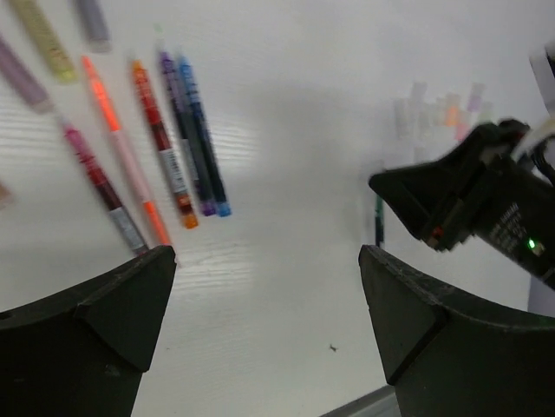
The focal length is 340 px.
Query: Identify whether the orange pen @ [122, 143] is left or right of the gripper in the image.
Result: left
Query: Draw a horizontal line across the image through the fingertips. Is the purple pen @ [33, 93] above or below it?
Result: above
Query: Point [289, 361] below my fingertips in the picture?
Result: yes
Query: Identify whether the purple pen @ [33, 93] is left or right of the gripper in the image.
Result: left
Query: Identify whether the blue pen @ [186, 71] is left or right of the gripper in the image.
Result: left
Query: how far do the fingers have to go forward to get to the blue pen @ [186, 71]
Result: 0.139 m
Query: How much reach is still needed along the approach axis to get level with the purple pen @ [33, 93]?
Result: 0.084 m
